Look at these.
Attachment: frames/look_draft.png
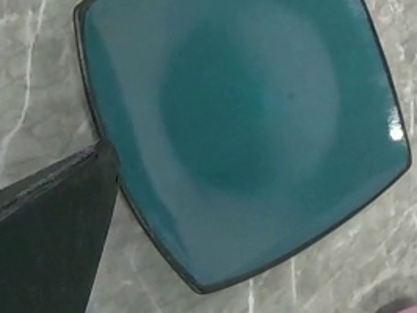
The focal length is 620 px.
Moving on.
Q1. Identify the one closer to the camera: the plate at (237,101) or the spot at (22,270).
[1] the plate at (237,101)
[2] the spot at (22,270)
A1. 2

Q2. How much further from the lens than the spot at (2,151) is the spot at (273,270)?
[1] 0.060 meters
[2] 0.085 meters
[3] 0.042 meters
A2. 1

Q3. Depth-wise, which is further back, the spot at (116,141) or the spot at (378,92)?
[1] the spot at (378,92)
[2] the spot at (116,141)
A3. 1

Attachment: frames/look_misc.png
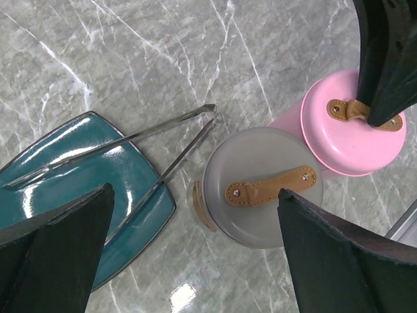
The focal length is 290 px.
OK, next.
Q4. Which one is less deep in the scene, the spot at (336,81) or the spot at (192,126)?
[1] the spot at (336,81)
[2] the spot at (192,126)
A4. 1

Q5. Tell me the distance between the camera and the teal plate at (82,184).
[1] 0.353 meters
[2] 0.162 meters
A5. 1

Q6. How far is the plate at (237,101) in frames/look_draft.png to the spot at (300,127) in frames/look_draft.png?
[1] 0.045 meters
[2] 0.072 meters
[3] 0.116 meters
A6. 1

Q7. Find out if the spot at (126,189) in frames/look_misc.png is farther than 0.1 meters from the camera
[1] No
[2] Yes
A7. 2

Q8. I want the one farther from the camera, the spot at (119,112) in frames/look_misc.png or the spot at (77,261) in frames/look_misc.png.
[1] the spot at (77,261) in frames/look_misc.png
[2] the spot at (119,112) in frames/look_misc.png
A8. 2

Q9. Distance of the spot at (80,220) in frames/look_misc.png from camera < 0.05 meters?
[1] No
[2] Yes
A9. 1

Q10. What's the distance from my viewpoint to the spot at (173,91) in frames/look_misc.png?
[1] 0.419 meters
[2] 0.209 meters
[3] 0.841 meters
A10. 1

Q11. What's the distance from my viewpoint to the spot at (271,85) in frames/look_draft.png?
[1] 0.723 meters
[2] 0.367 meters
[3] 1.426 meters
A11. 2

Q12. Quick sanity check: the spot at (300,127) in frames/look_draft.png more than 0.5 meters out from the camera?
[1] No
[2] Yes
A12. 1

